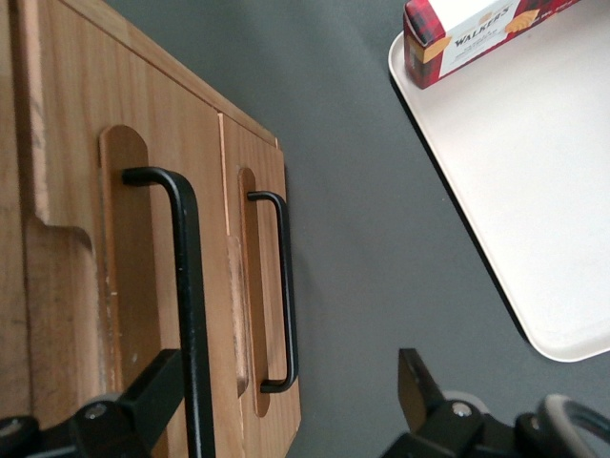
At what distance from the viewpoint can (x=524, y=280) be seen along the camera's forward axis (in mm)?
378

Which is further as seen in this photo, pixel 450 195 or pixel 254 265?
pixel 450 195

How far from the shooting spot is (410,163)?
405 millimetres

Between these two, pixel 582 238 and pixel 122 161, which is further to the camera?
pixel 582 238

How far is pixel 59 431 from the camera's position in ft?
0.319

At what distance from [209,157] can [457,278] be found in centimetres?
28.7

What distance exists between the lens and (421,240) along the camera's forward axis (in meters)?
0.404

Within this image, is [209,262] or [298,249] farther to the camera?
[298,249]

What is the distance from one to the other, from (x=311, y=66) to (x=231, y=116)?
0.571ft

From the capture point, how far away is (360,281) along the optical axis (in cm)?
42.2

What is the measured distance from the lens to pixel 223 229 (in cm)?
27.0

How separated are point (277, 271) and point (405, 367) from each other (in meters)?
0.243

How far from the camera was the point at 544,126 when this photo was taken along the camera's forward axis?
370 mm

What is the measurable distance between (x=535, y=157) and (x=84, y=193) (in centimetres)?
39.8

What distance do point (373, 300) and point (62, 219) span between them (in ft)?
1.103

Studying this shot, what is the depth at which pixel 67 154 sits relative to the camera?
0.472ft

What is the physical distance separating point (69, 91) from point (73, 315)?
91mm

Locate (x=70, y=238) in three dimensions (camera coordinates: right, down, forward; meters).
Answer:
(-0.097, 0.004, 0.148)

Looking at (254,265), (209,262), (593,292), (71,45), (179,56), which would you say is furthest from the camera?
(179,56)

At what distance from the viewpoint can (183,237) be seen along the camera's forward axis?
163mm

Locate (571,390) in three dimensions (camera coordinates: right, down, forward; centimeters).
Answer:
(26.7, 16.4, 37.1)

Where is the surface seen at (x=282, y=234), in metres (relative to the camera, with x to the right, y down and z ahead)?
(-0.022, 0.004, 0.305)

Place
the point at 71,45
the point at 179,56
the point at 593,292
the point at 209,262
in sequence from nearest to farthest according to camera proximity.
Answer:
the point at 71,45 < the point at 209,262 < the point at 593,292 < the point at 179,56
